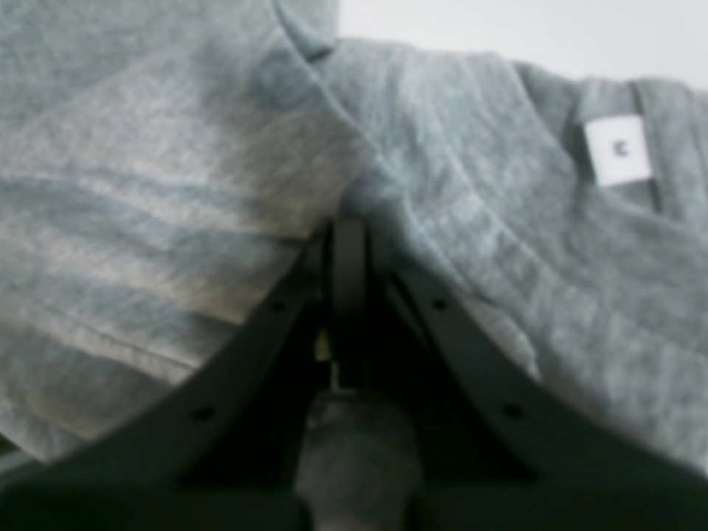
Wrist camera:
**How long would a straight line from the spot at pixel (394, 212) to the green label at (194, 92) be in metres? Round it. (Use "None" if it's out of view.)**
None

